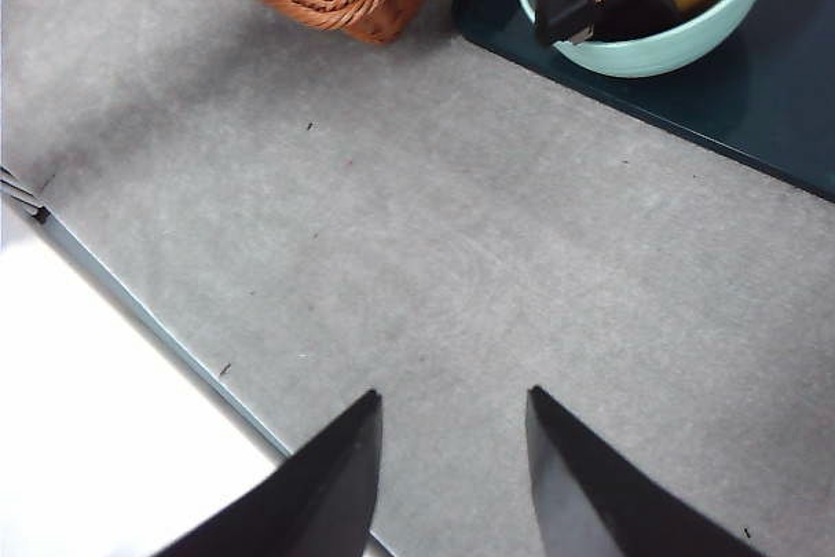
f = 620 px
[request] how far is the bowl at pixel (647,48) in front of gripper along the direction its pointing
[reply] 18.2 cm in the pointing direction.
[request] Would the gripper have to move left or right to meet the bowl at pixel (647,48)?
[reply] From what I can see, right.
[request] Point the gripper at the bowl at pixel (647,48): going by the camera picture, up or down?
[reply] Looks like up.
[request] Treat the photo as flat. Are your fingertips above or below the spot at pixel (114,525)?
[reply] In the photo, the fingertips are above the spot at pixel (114,525).
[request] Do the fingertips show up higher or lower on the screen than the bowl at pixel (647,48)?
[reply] In the picture, the fingertips appear lower than the bowl at pixel (647,48).
